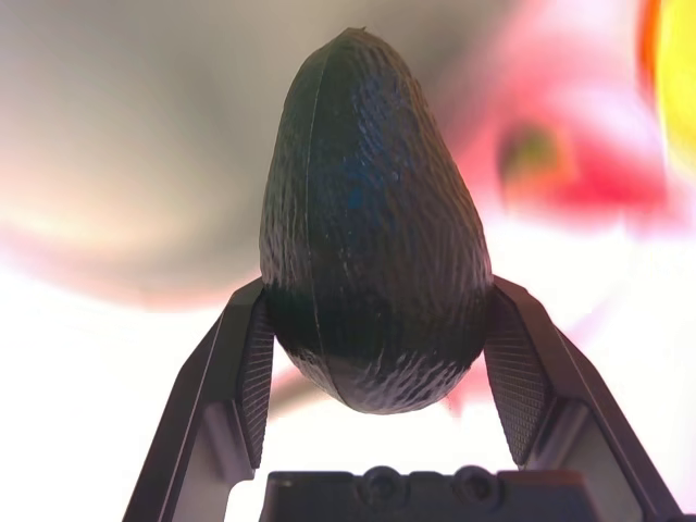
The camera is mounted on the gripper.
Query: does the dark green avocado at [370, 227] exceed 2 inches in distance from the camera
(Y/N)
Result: Y
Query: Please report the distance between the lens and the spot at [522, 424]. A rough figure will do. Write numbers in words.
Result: Four inches
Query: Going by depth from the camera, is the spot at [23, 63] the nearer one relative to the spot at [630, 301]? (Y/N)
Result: Y
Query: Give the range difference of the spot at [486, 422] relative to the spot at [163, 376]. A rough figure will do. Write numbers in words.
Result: Three inches
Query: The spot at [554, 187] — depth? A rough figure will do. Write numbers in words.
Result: Nine inches
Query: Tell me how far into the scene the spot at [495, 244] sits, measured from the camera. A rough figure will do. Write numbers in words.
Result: Nine inches
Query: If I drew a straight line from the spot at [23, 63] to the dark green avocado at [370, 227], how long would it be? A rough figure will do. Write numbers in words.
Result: Five inches
